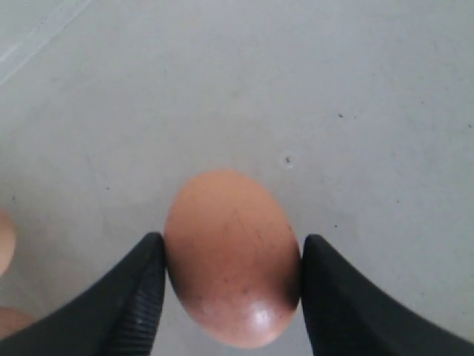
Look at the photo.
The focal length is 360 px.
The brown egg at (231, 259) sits 0.016m from the gripper's fingertips.
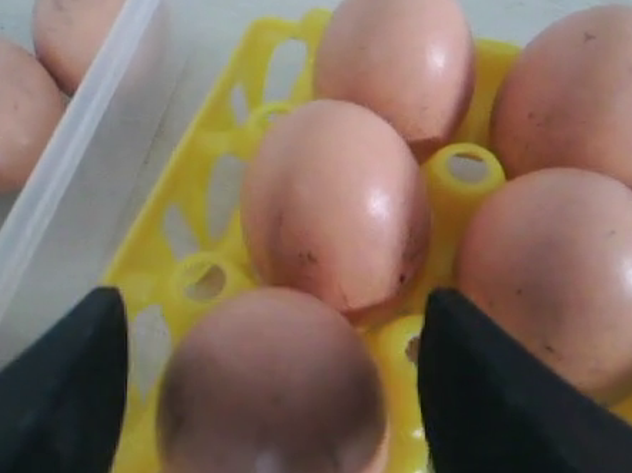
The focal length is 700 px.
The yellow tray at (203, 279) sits 0.032m from the gripper's fingertips.
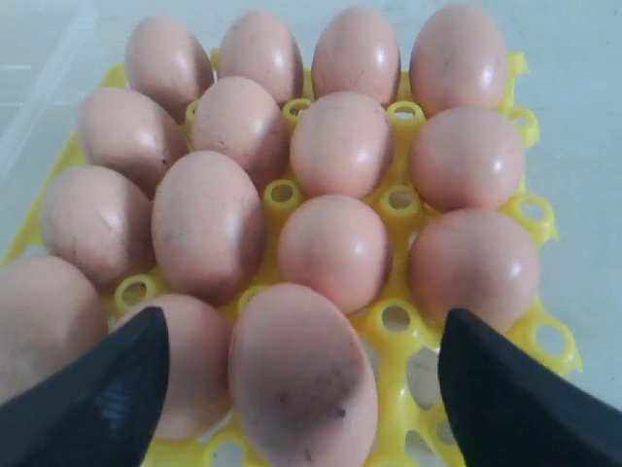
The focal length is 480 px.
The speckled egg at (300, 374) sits 0.016m from the gripper's fingertips.
